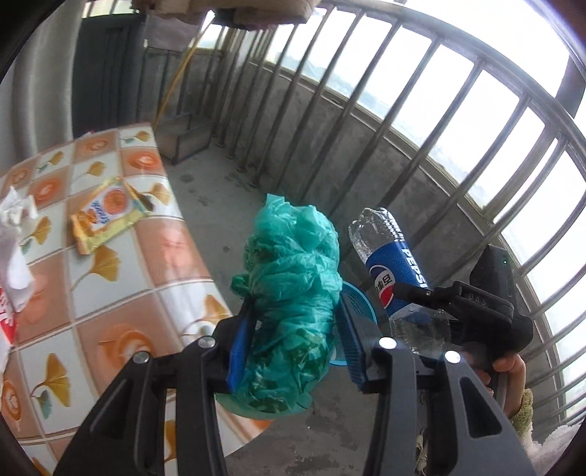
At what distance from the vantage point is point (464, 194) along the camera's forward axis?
46.5 centimetres

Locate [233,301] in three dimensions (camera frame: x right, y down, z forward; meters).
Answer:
(-0.192, 0.176, 0.684)

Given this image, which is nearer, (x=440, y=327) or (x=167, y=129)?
(x=440, y=327)

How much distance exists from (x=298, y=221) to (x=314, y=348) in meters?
0.062

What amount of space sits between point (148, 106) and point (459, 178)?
1.634m

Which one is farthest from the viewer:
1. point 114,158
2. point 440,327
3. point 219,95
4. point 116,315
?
point 219,95

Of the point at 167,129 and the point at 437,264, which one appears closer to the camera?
the point at 437,264

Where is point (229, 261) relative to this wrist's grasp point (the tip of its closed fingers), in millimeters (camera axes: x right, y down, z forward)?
(-224, 22, 642)

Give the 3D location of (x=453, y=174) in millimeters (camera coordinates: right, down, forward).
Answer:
(506, -226, 551)

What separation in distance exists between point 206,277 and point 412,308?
225 mm

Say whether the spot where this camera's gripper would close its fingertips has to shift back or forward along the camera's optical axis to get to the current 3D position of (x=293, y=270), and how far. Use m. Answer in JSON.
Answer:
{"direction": "back", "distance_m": 0.030}

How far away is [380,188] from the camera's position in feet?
2.512

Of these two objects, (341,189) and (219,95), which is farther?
(219,95)

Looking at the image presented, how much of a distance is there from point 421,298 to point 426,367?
16.0cm

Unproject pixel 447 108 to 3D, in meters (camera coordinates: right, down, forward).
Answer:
(0.414, -0.371, 0.414)

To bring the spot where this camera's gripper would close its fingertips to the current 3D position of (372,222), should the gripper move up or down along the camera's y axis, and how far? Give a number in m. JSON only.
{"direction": "up", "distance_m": 0.064}

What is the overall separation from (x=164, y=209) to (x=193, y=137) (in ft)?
3.282

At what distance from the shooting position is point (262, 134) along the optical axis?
3.287 ft

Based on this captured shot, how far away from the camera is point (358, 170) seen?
0.675 metres

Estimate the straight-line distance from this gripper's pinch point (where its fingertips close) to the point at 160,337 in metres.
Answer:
0.121

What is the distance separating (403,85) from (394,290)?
0.611 metres

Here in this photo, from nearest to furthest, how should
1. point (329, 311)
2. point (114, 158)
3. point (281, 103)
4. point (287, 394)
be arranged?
point (287, 394)
point (329, 311)
point (114, 158)
point (281, 103)

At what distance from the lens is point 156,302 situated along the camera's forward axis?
0.172 m

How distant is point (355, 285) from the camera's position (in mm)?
921

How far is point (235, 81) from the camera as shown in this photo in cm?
100.8

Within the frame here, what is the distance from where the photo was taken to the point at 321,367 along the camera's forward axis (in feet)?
0.291

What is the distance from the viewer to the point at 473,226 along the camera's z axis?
54.8 centimetres
